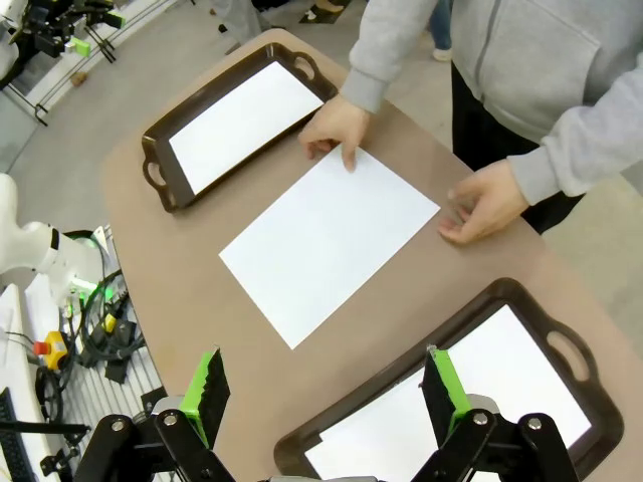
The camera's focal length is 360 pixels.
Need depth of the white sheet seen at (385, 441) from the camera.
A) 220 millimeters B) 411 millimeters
B
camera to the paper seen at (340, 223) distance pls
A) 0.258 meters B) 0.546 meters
B
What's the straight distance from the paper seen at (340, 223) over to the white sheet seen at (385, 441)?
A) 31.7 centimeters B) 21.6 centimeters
A
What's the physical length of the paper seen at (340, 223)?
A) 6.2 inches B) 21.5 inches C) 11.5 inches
C
